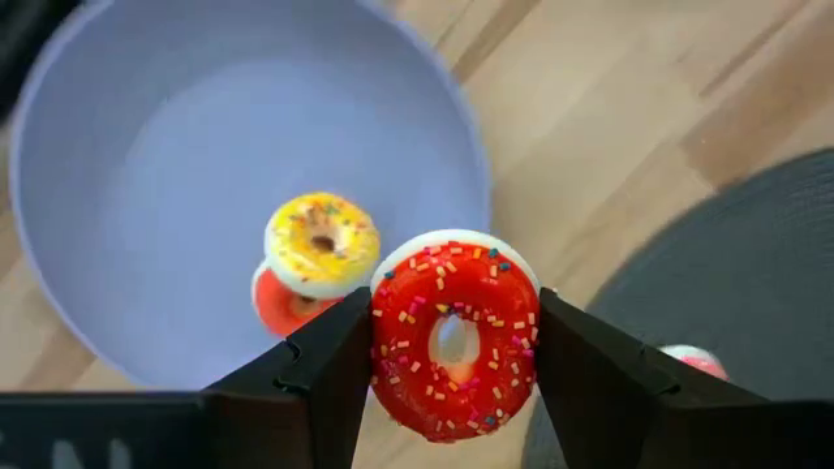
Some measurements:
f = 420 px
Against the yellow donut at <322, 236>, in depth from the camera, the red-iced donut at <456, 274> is closer.
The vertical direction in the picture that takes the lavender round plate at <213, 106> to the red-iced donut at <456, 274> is down.
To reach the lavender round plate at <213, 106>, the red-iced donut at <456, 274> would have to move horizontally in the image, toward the left.
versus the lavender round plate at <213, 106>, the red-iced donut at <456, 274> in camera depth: closer
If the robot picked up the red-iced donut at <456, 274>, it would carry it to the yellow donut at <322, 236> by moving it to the left in the frame.
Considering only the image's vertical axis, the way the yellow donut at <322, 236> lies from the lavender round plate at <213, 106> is down.
